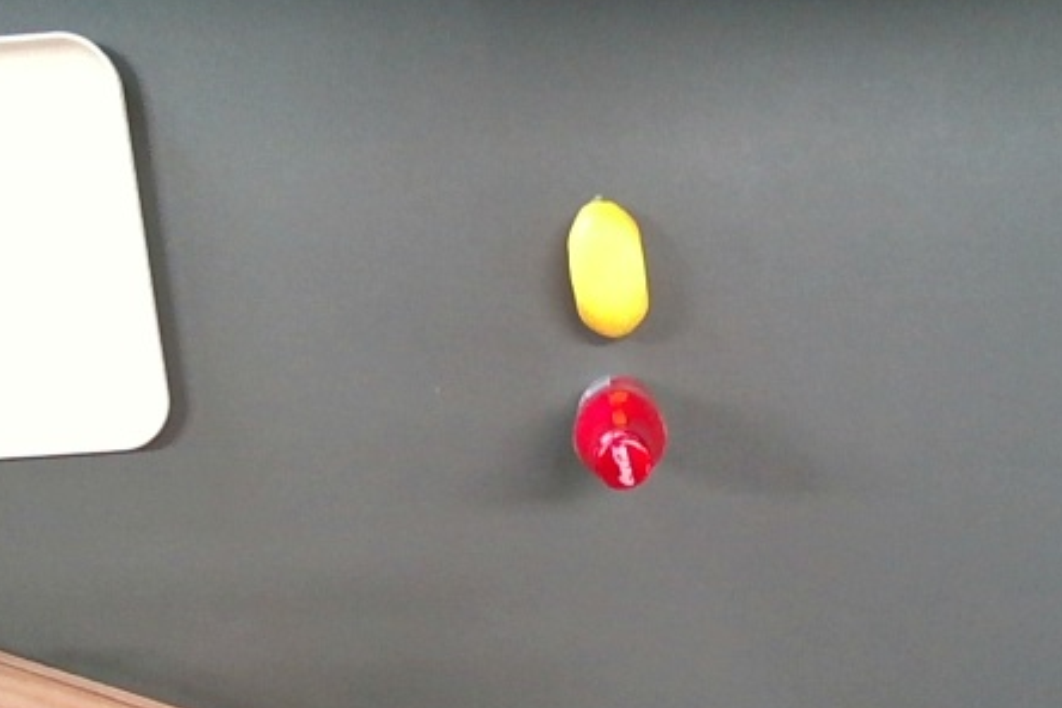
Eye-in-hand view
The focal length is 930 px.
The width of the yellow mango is 0.046 m.
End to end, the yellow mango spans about 0.087 m.
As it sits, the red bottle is 0.113 m tall.
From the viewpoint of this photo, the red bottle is 0.520 m away.
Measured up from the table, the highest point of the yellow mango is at 0.045 m.
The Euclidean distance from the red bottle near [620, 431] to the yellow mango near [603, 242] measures 0.123 m.
